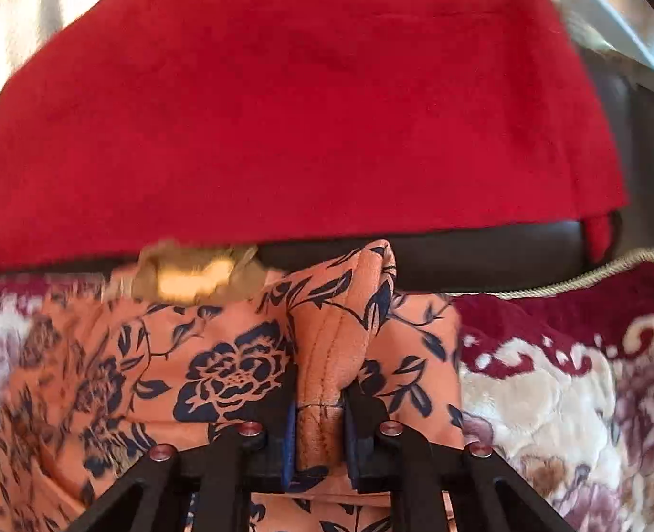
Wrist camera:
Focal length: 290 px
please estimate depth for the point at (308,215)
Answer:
Roughly 33.9 cm from the viewpoint.
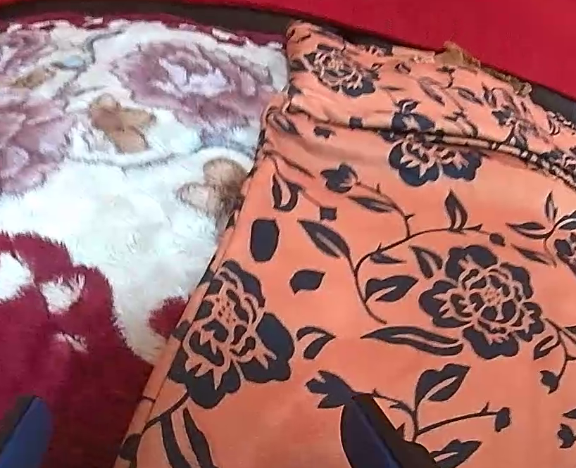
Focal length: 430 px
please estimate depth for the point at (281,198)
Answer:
Roughly 26.8 cm from the viewpoint.
